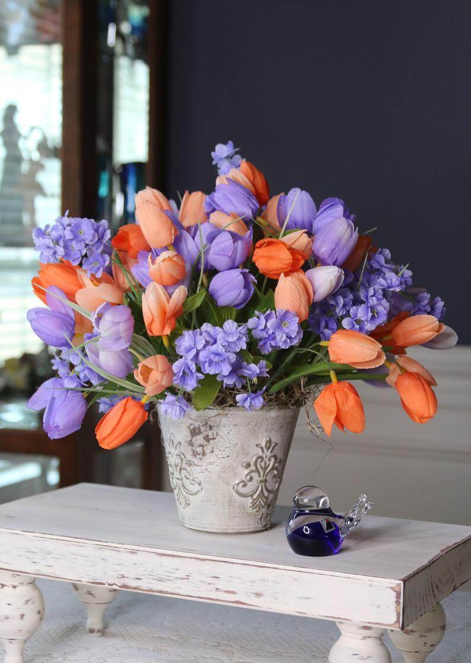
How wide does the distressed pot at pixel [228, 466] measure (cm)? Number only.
14.7

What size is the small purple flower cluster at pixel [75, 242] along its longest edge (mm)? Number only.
78

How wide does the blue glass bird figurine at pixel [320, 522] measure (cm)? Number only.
9.0

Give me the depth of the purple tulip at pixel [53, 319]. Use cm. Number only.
144.0

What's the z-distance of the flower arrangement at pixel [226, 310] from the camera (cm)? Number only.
141.2

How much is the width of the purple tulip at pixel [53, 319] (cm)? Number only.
4.6

